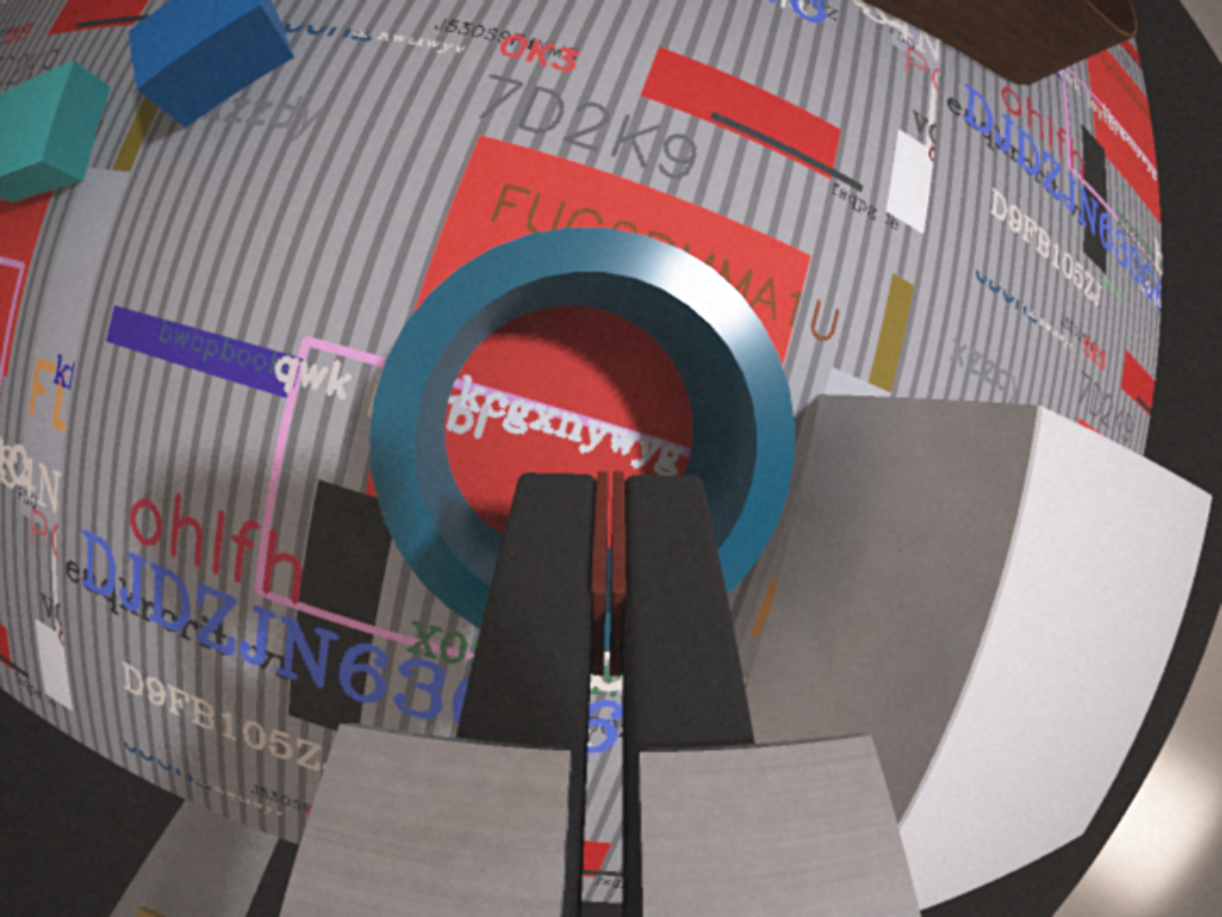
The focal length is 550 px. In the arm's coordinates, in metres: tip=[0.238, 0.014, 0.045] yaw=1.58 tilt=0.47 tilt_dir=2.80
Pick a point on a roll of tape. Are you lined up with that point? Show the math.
Roll of tape: at (625, 287)
Where the gripper would land: (570, 462)
Gap right in the image ~ 0.008 m
Gap up in the image ~ 0.047 m
Image right, in the arm's axes = (cos(yaw), sin(yaw)) = (cos(1.58), sin(1.58)) = (-0.009, 1.000)
Image up, in the arm's axes = (-sin(yaw), cos(yaw)) = (-1.000, -0.009)
Move = gap right * image right + gap up * image up = 0.008 * (-0.009, 1.000) + 0.047 * (-1.000, -0.009) = (-0.047, 0.008) m
New position = tip + move = (0.238, 0.014) + (-0.047, 0.008) = (0.191, 0.022) m
Distance to move = sqrt((-0.047)**2 + 0.008**2) = 0.048 m
Lined up (within 0.02 m)? 0.048 >= 0.02, so no
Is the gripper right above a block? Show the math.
Block: at (204, 53)
Where the gripper would land: (570, 462)
Gap right in the image ~ -0.122 m
Gap up in the image ~ 0.130 m
Image right, in the arm's axes = (cos(yaw), sin(yaw)) = (cos(1.58), sin(1.58)) = (-0.009, 1.000)
Image up, in the arm's axes = (-sin(yaw), cos(yaw)) = (-1.000, -0.009)
Move = gap right * image right + gap up * image up = -0.122 * (-0.009, 1.000) + 0.130 * (-1.000, -0.009) = (-0.129, -0.123) m
New position = tip + move = (0.238, 0.014) + (-0.129, -0.123) = (0.109, -0.109) m
Distance to move = sqrt((-0.129)**2 + (-0.123)**2) = 0.178 m
Lined up (within 0.02 m)? 0.178 >= 0.02, so no
